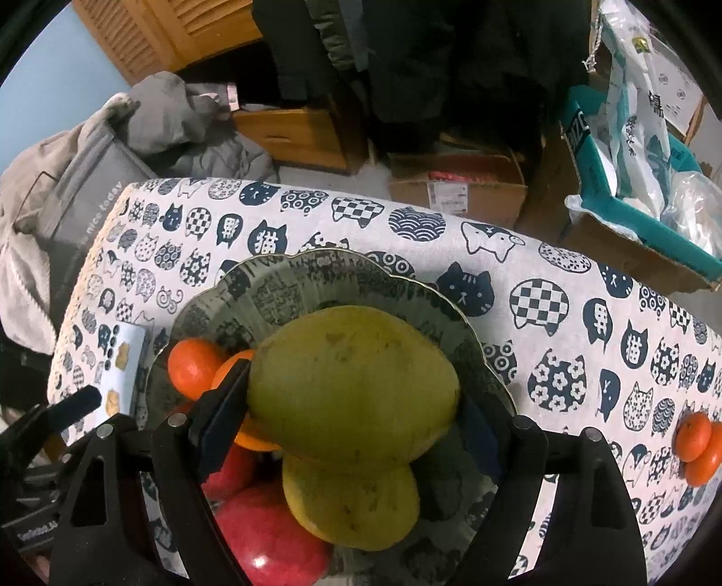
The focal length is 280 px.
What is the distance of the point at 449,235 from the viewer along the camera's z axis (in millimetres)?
179

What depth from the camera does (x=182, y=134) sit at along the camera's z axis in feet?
1.583

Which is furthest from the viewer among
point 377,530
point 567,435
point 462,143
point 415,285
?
point 462,143

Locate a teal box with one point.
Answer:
(632,211)

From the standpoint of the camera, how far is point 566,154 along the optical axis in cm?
26.4

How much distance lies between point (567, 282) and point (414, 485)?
0.151 meters

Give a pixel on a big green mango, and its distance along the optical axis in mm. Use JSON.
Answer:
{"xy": [351, 382], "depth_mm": 84}

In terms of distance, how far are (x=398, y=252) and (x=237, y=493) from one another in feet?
0.616

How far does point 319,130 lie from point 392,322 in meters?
0.621

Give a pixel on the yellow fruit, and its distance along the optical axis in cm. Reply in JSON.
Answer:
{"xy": [351, 504], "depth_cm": 9.5}

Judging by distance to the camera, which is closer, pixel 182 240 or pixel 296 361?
pixel 296 361

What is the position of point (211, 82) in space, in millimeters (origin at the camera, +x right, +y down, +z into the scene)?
(-401, -613, 566)

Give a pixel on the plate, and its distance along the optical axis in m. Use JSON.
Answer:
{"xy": [316, 271], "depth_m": 0.201}

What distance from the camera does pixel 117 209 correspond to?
12.34 inches

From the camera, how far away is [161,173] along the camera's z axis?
0.530 metres

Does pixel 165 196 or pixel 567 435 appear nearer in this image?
pixel 567 435

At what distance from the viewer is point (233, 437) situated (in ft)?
0.274

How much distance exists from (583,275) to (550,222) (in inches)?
10.46

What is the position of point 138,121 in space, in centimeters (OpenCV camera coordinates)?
(-47.3, -38.3, 40.1)

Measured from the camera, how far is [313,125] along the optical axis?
1.852ft

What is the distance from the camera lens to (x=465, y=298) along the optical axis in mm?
169
